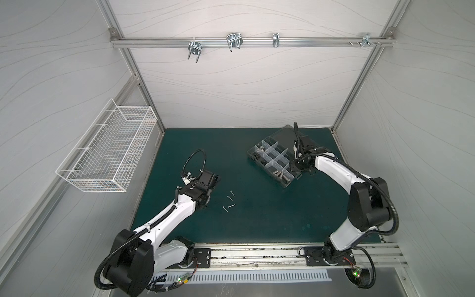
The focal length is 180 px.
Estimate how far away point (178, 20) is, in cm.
78.8
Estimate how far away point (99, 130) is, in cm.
68.0
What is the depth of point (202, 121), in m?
1.233
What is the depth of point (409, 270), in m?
0.731
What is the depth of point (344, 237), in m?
0.595
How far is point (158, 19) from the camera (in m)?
0.783
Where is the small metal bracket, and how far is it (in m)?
(276, 43), 0.803 m
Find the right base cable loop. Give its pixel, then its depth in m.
(361, 277), 0.733 m
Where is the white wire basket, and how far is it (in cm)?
(107, 158), 69.7 cm
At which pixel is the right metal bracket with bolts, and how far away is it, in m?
(366, 40), 0.786 m
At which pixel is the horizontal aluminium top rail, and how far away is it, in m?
(226, 41), 0.691 m
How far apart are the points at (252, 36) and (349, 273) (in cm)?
109.8
